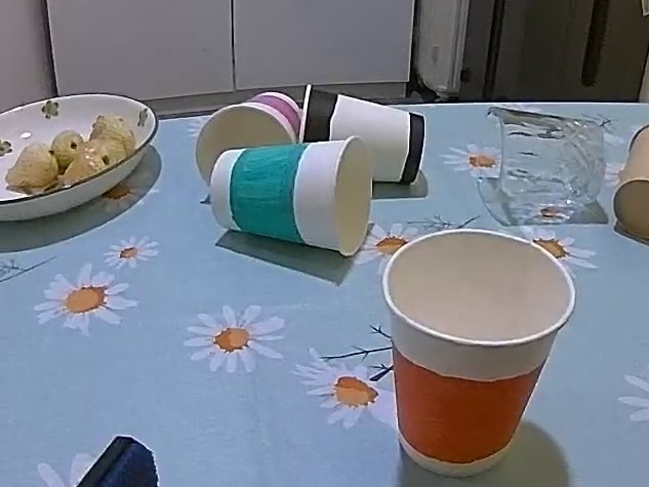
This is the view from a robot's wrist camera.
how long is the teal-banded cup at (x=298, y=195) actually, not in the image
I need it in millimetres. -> I'd put the teal-banded cup at (x=298, y=195) at 103 mm.
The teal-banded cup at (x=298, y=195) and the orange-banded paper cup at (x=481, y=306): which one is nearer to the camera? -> That's the orange-banded paper cup.
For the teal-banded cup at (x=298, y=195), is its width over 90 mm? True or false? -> false
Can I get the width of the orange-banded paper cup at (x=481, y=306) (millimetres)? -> roughly 60 mm
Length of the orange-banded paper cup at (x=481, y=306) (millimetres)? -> Around 103 mm long.
